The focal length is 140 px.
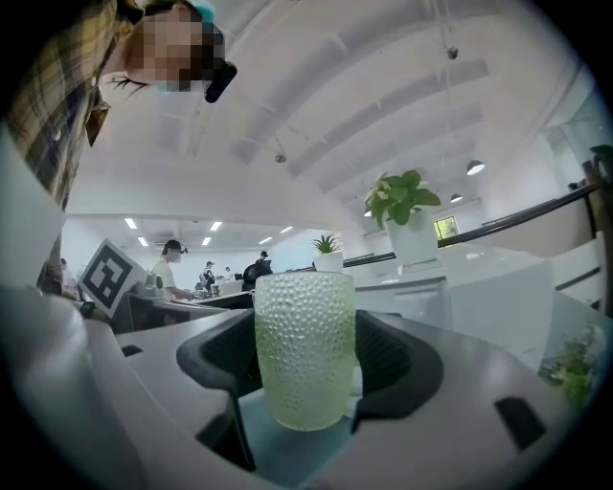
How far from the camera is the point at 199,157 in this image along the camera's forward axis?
225.0cm

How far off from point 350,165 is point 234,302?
408.9cm

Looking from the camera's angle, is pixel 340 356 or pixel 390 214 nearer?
pixel 340 356

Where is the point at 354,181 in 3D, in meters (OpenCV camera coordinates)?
(1.446, -1.828, 4.061)

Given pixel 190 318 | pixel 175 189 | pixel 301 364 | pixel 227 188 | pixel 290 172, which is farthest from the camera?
pixel 290 172

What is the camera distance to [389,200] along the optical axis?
178 millimetres

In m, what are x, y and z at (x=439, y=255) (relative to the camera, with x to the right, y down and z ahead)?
(0.179, 0.018, 0.155)

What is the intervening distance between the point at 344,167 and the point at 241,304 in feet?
13.482

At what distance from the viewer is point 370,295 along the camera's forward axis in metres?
0.139

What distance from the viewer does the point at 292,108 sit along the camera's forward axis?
6.313 ft

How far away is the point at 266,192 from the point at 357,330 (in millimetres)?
3659

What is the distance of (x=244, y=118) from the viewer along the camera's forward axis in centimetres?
192.7

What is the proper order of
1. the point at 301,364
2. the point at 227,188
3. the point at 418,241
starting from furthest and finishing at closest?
the point at 227,188 → the point at 418,241 → the point at 301,364

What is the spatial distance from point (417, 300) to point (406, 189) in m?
0.136

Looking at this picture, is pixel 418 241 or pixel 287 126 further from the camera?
pixel 287 126

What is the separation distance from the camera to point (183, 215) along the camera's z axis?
201.6 cm

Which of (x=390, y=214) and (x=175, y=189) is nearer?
(x=390, y=214)

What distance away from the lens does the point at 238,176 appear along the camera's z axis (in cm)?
283.3

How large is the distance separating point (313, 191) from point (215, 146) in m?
3.048

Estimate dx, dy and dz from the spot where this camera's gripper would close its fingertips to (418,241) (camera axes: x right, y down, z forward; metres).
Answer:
(0.152, -0.053, 0.055)

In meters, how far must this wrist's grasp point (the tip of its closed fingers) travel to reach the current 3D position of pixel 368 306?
0.082

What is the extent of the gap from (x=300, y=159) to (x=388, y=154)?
7.371 feet

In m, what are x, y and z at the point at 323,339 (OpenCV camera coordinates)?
(0.009, 0.053, 0.070)

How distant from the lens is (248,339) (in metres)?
0.072

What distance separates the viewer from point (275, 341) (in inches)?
2.76

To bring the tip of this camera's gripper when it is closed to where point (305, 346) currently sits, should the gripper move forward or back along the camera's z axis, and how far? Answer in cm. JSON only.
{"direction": "back", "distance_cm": 3.9}

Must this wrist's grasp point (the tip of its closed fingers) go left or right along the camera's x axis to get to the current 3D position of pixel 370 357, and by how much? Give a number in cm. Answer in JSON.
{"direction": "right", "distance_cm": 4.2}
